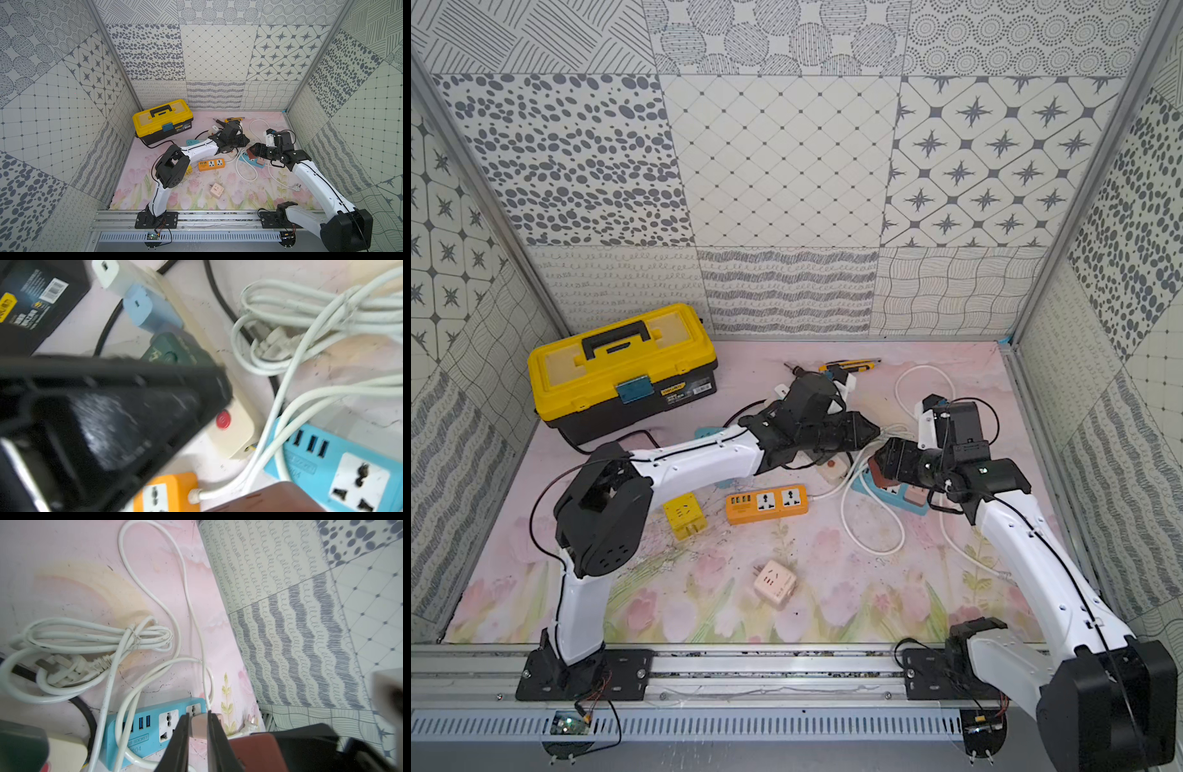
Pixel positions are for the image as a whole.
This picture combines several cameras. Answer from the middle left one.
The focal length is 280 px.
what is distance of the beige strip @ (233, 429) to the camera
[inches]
10.0 inches.
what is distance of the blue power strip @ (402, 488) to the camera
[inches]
6.3 inches.
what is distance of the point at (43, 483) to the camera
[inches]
3.9 inches.
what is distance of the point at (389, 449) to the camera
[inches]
7.6 inches.
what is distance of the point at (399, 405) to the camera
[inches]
7.7 inches.
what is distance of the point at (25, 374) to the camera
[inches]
3.8 inches.
